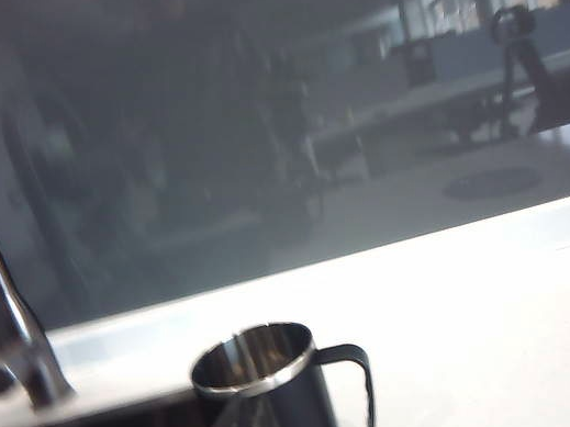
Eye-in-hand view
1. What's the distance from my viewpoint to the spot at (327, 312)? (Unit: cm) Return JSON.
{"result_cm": 62.0}
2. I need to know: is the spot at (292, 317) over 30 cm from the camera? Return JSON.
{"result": true}
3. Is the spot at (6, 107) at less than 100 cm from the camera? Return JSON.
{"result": true}
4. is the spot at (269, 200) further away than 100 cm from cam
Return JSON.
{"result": false}
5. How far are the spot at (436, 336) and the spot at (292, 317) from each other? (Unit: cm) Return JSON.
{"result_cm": 19.7}
